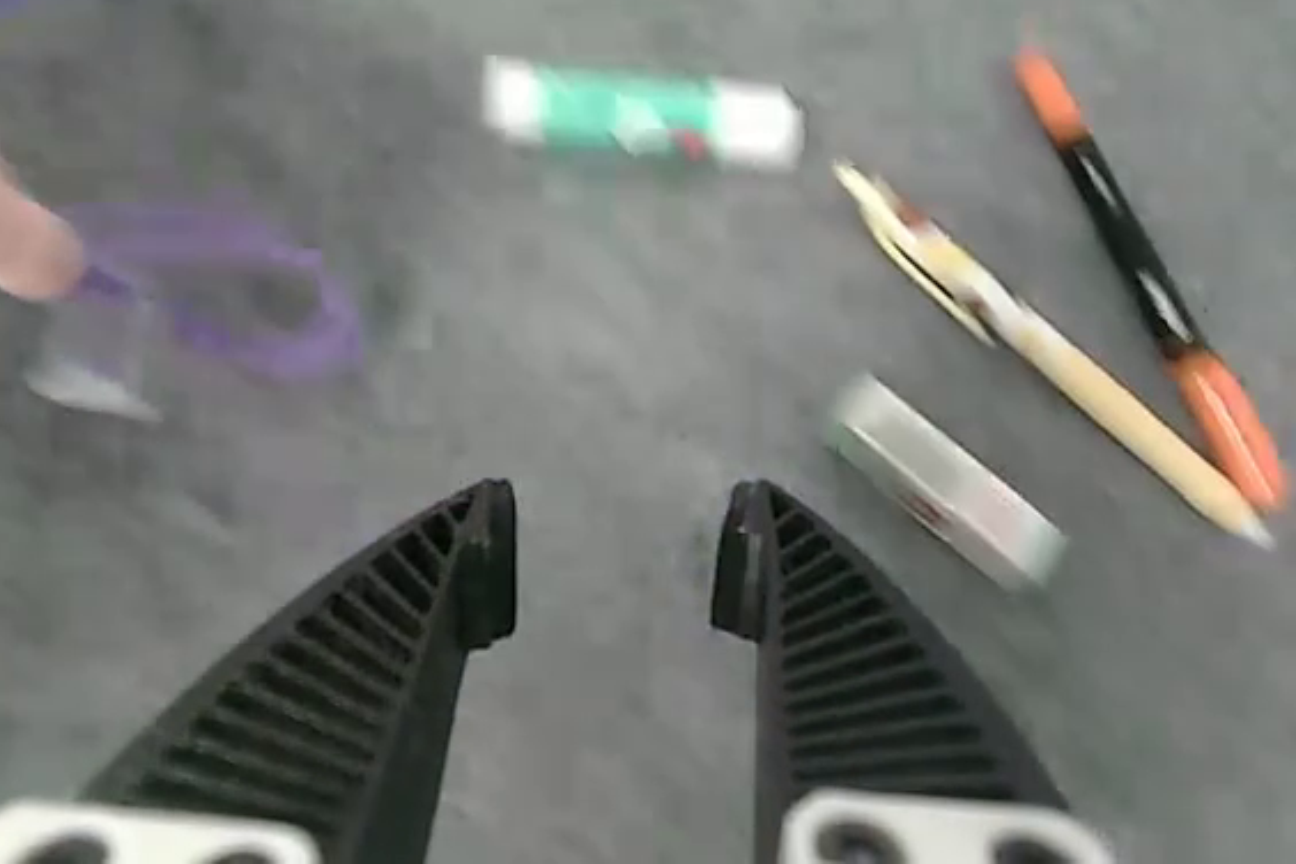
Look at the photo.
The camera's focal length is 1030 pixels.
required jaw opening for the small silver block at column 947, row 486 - 2.3 cm.
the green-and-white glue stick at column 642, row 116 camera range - 27.7 cm.
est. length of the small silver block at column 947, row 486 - 7.0 cm.
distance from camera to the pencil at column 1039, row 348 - 27.3 cm.
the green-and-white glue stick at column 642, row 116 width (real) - 2.2 cm.
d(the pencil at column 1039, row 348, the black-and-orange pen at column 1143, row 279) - 3.7 cm.
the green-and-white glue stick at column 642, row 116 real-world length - 9.0 cm.
